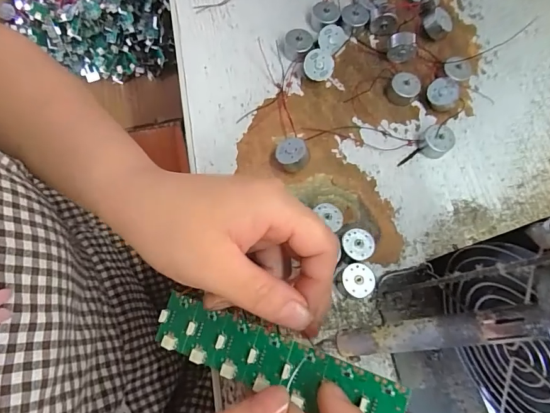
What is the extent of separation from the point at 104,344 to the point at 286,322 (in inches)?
7.29

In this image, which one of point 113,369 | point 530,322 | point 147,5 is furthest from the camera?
point 147,5

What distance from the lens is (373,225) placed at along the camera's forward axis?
28.4 centimetres

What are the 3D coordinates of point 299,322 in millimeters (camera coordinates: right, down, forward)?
(12, 58, 189)

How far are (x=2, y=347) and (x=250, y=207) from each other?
0.476 feet

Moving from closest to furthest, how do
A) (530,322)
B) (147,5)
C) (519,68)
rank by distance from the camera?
(530,322)
(519,68)
(147,5)

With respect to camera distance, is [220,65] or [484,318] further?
[220,65]

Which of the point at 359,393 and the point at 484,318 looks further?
the point at 359,393

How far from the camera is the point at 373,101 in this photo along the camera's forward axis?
31.6 centimetres

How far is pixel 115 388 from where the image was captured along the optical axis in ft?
0.943

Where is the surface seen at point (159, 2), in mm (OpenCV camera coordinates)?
(-148, -262, 478)

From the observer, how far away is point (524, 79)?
33.4 cm

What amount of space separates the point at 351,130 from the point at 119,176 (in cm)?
18.8

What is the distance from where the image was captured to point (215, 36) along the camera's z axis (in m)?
0.328

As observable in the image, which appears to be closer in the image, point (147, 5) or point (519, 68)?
point (519, 68)

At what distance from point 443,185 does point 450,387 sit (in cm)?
14.3

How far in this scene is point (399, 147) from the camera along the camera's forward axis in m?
0.303

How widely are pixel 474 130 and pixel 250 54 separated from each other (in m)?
0.198

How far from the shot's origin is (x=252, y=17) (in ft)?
1.097

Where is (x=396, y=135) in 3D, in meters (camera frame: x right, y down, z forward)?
(0.098, -0.058, 0.308)

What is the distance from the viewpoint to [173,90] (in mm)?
542

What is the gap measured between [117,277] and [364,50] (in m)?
0.321

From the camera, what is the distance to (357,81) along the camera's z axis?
32.1 centimetres
